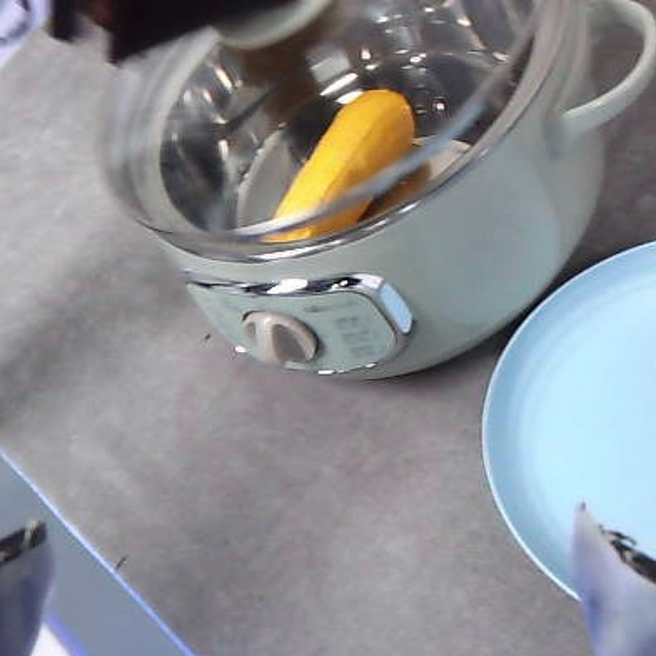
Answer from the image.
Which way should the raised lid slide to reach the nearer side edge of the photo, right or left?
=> Left.
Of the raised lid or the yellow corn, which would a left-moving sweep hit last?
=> The raised lid.
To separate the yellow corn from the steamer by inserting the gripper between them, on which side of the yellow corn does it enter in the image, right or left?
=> Right.
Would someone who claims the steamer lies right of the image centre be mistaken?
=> No.
